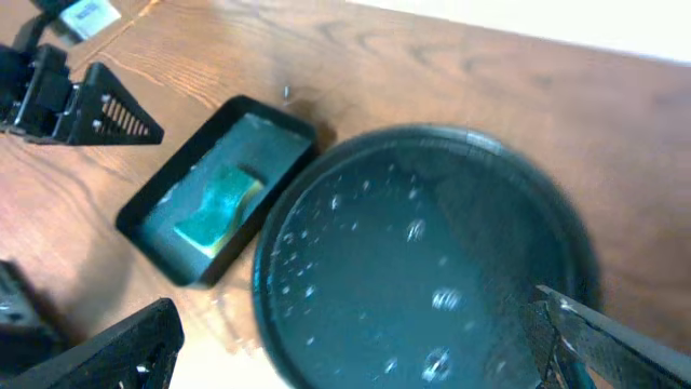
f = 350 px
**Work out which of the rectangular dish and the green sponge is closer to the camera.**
green sponge

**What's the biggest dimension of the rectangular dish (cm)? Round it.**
28

